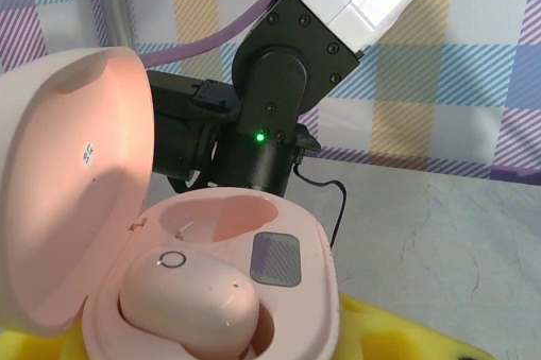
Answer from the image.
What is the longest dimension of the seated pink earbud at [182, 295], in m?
0.020 m

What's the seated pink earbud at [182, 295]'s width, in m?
0.013 m

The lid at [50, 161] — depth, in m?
0.070 m

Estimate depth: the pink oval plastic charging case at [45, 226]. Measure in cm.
6.7 cm

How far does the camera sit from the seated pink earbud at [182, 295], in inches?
2.2 in

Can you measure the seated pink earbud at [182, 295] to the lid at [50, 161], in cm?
3.2 cm

